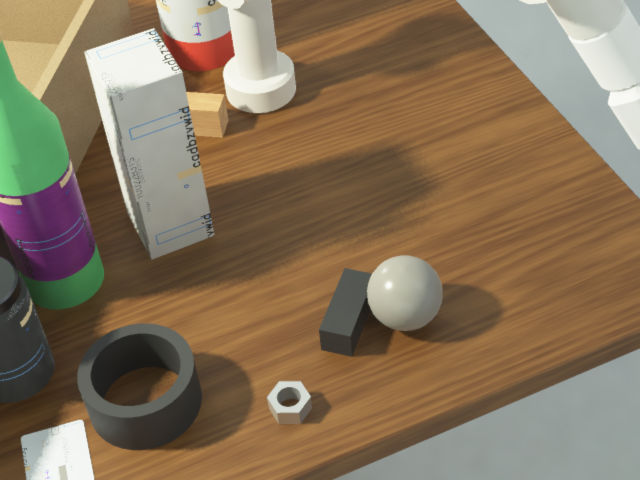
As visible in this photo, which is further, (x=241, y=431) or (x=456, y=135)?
(x=456, y=135)

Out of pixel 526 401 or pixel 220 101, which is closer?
pixel 220 101

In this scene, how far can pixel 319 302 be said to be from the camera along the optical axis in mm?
1111

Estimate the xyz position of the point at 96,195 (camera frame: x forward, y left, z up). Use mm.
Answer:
(1230, 228, 45)

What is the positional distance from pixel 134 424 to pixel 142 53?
0.32 m

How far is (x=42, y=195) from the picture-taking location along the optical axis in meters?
1.03

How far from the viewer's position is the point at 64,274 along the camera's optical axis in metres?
1.10

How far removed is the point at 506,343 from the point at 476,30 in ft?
1.48

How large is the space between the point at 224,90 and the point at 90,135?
0.511 ft

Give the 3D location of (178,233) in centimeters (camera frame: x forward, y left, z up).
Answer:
(115.4, 13.5, 0.6)

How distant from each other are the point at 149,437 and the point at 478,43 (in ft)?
2.00

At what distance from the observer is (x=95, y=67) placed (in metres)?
1.04

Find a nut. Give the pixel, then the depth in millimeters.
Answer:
[289, 393], 1034 millimeters

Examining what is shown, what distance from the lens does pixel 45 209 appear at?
1037 millimetres

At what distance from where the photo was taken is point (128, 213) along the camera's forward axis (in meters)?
1.20

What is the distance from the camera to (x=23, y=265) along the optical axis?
109.2 cm

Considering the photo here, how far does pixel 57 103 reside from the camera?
1.19m

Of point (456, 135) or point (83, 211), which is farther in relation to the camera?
point (456, 135)
